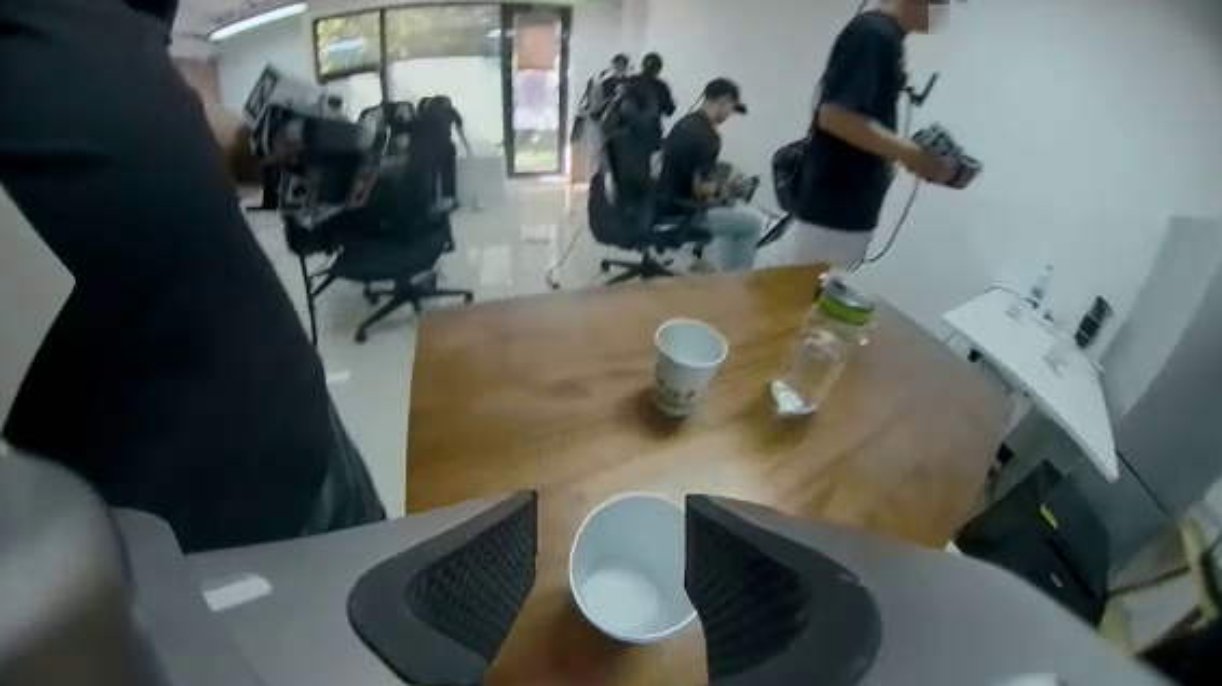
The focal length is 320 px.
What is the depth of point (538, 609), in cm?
19.7
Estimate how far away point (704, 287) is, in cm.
60.7
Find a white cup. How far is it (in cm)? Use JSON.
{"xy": [694, 350], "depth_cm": 36.1}
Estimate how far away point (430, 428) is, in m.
0.317
